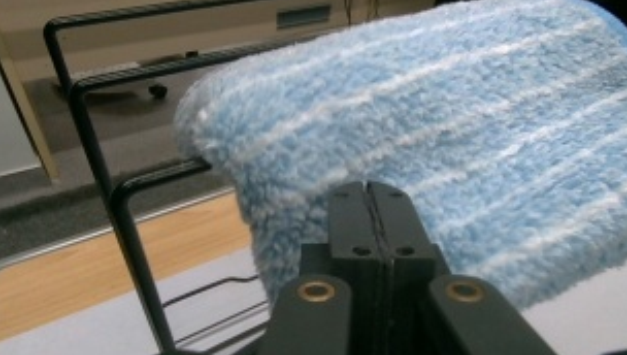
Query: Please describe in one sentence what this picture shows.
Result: A dark gripper is positioned in front of a fluffy blue cloth with white stripes that hangs over a black wire rack, with a grey floor in the background.
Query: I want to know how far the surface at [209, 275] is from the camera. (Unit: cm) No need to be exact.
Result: 41 centimetres
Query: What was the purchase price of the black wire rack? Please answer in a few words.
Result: The photo cannot show that.
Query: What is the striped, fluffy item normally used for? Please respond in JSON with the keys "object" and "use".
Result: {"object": "towel or cloth", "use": "drying or wiping"}
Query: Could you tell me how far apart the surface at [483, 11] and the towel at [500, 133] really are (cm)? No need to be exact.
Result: 5 centimetres
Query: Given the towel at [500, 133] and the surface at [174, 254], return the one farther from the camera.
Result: the surface at [174, 254]
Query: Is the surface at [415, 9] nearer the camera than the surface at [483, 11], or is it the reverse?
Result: the surface at [483, 11]
